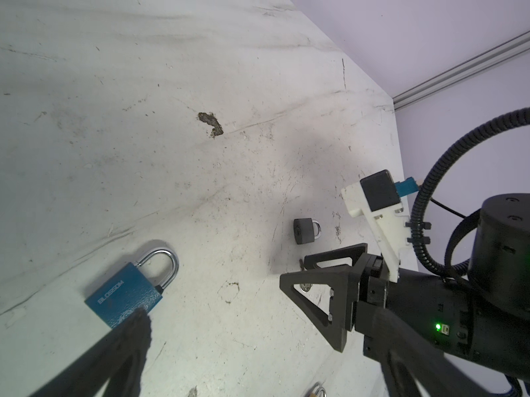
- If this photo were flipped top-to-bottom, would the blue padlock seen at <128, 292> be to the left or right of the black padlock seen at <302, 225>?
- Left.
- If you moved straight from the lens to each object at the same pace, which trip, to the black padlock seen at <302, 225> or the blue padlock seen at <128, 292>, would be quicker?
- The blue padlock.
- Which of the black padlock seen at <302, 225> or the blue padlock seen at <128, 292> would a ball rolled straight from the camera at constant speed hit first, if aimed at each in turn?
- The blue padlock.
- Would it be wrong to deny that the blue padlock seen at <128, 292> is to the left of the black padlock seen at <302, 225>, from the camera's perspective?
- Yes.
